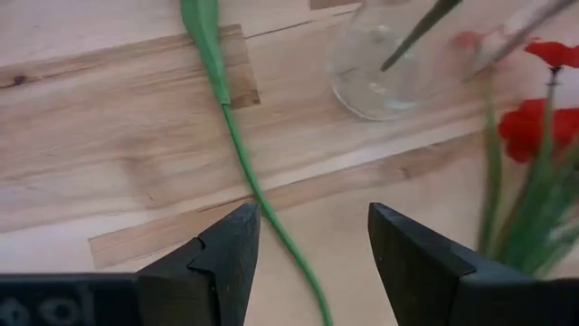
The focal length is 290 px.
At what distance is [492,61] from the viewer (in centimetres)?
17.6

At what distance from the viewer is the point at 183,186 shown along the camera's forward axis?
0.478 ft

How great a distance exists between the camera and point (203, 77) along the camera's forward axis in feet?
0.487

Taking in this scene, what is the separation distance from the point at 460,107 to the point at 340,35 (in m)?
0.083

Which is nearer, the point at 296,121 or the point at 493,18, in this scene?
the point at 296,121

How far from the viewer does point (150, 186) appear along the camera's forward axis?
0.469ft

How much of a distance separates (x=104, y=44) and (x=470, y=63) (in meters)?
0.201

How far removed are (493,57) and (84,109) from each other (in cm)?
22.9

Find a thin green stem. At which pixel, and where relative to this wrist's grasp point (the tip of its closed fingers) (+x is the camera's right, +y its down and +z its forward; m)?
[259,194], offset (-0.027, -0.004, 0.041)

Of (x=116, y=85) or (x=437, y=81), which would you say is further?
(x=437, y=81)

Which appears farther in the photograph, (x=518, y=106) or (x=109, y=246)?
(x=518, y=106)

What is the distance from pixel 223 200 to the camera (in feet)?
0.488

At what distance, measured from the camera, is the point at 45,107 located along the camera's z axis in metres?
0.136

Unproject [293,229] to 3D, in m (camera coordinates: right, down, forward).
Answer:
(0.001, 0.034, 0.155)

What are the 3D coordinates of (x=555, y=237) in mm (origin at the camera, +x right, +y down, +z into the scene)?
(153, 42, 168)

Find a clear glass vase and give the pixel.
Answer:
(375,72)

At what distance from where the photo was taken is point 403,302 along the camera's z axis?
82mm

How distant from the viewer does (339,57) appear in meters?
0.161

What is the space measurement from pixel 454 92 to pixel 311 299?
0.143 meters
